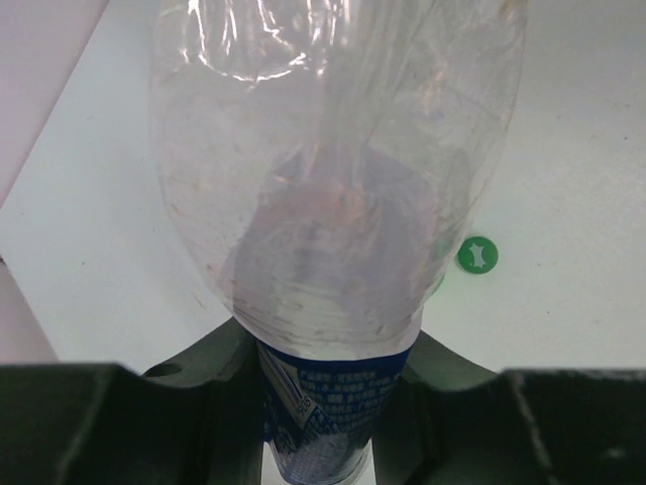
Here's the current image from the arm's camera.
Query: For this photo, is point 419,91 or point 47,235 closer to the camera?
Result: Point 419,91
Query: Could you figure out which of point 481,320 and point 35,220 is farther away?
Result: Point 35,220
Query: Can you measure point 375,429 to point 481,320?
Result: 24.7cm
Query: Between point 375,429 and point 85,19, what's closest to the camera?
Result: Point 375,429
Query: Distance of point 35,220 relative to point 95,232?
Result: 13.9cm
